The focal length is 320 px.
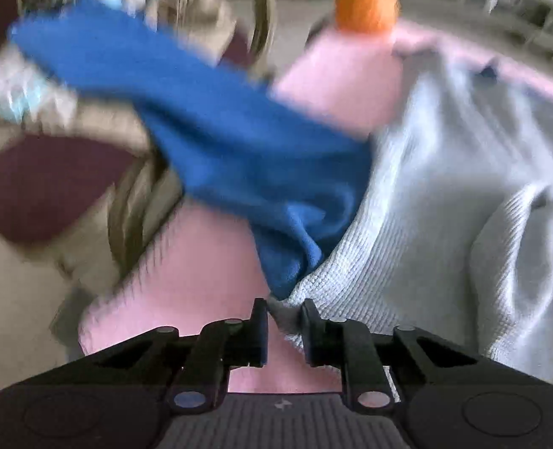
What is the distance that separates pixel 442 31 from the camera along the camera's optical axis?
4.593ft

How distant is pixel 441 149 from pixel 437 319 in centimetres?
16.1

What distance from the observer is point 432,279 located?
19.5 cm

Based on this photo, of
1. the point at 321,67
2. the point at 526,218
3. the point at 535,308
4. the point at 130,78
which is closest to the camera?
the point at 535,308

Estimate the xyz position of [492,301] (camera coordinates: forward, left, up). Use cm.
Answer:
(16.0, -13.5, -4.8)

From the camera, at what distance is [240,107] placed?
0.261m

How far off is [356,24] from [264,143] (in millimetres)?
279

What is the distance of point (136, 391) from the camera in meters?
0.058

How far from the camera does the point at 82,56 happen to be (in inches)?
8.42

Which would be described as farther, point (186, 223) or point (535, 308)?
point (186, 223)

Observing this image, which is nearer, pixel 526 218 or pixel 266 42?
pixel 526 218

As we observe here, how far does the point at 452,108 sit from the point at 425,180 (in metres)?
0.124

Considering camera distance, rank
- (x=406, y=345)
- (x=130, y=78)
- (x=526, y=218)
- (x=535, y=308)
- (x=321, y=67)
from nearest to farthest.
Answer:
(x=406, y=345) → (x=535, y=308) → (x=526, y=218) → (x=130, y=78) → (x=321, y=67)

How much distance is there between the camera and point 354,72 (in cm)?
35.8

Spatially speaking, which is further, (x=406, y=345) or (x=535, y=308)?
(x=535, y=308)

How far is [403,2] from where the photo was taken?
5.438 feet

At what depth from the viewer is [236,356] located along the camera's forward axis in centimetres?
9.1

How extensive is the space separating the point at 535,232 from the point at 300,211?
191mm

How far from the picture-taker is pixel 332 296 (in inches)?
7.49

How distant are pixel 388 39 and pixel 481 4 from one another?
5.885 ft

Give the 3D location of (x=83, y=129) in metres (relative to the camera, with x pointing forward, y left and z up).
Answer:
(0.238, 0.174, 0.086)

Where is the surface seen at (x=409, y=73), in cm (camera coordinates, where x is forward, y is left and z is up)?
(34.1, -16.7, 19.3)

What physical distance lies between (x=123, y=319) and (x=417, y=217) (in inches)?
8.89
